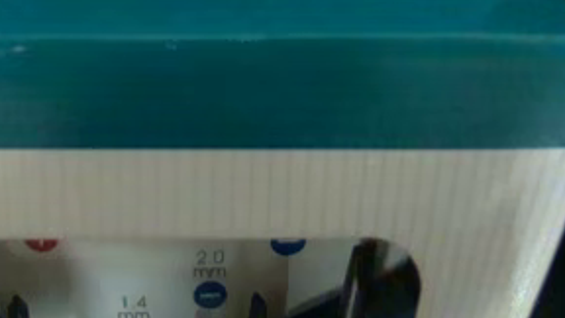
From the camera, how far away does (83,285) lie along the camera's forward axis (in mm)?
72

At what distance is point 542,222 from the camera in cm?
6.1

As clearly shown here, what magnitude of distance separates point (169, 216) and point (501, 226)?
0.098ft

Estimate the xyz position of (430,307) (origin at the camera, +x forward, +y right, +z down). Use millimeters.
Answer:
(64, 14, 14)

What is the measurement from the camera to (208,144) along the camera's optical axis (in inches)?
2.17

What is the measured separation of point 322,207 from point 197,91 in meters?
0.016

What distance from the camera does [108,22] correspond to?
5.3 cm

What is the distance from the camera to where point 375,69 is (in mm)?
55

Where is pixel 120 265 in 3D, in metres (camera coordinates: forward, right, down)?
(0.072, -0.019, 0.013)

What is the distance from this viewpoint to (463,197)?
0.197ft

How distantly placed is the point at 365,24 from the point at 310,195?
15 mm

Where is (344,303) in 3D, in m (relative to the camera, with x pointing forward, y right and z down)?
(0.076, 0.007, 0.017)

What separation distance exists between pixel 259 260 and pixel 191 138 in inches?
0.96

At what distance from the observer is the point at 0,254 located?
0.068 m

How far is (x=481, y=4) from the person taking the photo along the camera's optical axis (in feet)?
0.202

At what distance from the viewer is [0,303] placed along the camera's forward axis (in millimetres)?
71
